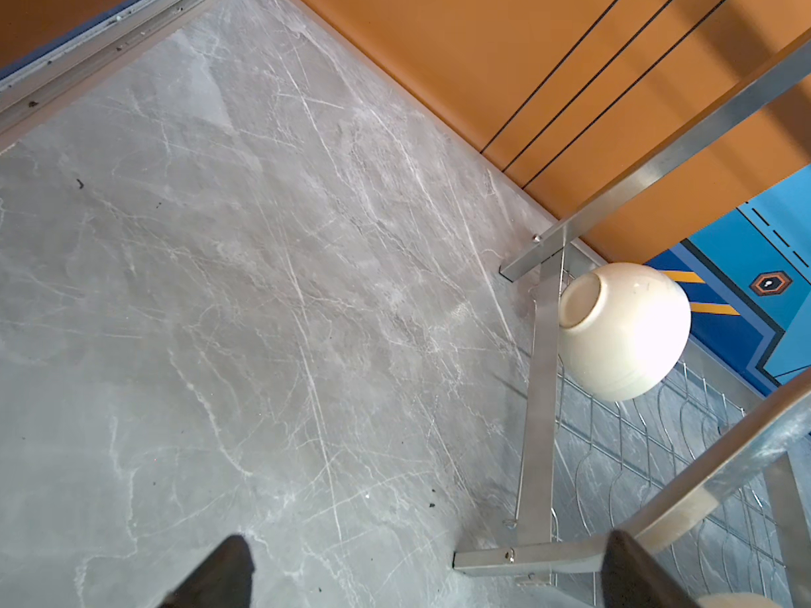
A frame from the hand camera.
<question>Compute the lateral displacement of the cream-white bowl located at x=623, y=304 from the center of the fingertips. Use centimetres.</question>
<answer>From here, 14.9 cm to the right.</answer>
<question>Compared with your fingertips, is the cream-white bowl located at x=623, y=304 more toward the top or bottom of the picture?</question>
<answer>The cream-white bowl located at x=623, y=304 is nearer the top of the picture than the fingertips.</answer>
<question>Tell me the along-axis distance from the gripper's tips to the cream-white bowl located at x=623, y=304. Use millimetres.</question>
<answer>244 mm in the pointing direction.</answer>
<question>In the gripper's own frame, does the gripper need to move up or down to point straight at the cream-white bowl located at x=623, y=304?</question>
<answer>Shift down.</answer>
